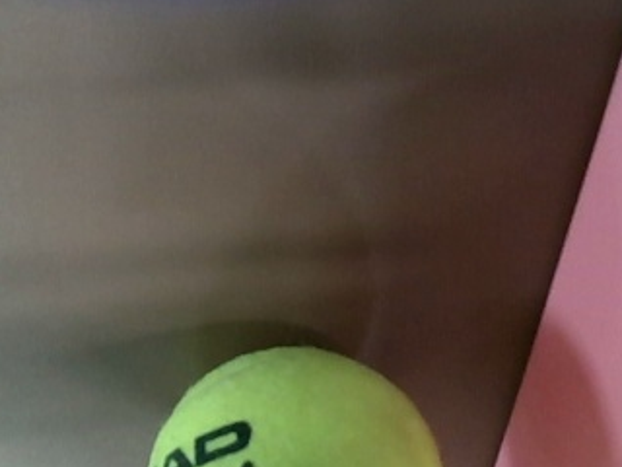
Compare pixel (467, 403) with pixel (150, 222): which one is closer to the camera? Answer in a sentence. Answer: From the camera's viewpoint, the closer of pixel (467, 403) and pixel (150, 222) is pixel (150, 222).
For this image, determine the depth of pixel (424, 267). Roughly is fine. Answer in a sentence. Answer: The estimated depth of pixel (424, 267) from the camera is 6 inches.
Please report the distance between the lens and pixel (471, 4). Roughly is fine. Answer in a sentence. Answer: In this image, the depth of pixel (471, 4) is roughly 5 inches.
Please estimate how far pixel (424, 267) lies from pixel (385, 355). Roughly is fine. Tell me briefly. Answer: Straight-line distance, pixel (424, 267) to pixel (385, 355): 1 inch.
Determine whether pixel (222, 104) is positioned farther from the camera than pixel (385, 355). Reply YES or NO. Answer: NO
How far back from the lens is pixel (294, 139)? Roughly is fine. Answer in a sentence. Answer: The picture puts pixel (294, 139) at a depth of 5 inches.
